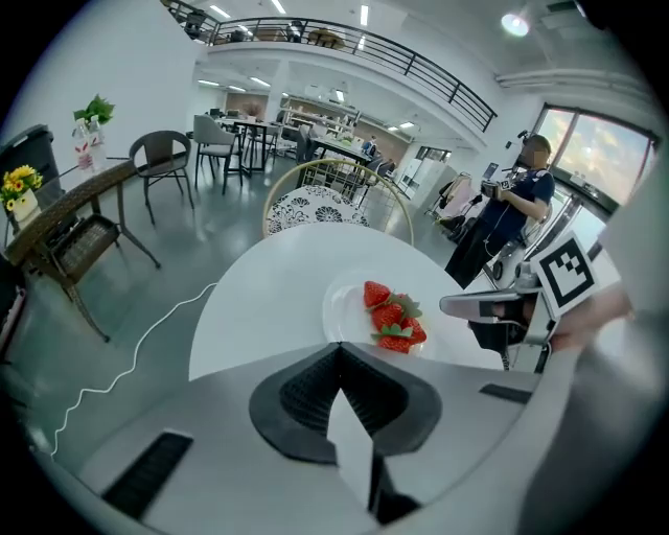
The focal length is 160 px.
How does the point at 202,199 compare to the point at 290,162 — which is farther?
the point at 290,162

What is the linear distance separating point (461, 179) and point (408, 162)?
7.411 feet

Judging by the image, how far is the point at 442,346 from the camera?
198 millimetres

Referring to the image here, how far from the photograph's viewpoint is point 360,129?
372.3cm

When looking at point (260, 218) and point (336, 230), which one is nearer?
point (336, 230)

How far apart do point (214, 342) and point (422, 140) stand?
648.7 cm

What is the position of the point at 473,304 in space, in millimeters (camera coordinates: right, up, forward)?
(156, -45, 145)

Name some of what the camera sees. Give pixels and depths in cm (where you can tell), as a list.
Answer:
- plate [342, 306]: 18.8 cm
- person [511, 208]

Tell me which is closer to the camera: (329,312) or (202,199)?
(329,312)

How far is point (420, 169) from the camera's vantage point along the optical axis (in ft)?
13.776

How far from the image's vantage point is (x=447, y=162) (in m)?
3.524

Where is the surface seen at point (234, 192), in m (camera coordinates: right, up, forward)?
(-1.167, 0.836, 1.523)

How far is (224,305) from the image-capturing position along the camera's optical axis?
0.133 m

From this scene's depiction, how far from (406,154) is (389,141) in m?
0.946

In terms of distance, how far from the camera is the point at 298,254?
220 millimetres

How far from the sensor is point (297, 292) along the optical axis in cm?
17.8

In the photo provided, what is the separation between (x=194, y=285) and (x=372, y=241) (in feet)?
3.491

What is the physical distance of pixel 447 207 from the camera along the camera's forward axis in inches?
129.22
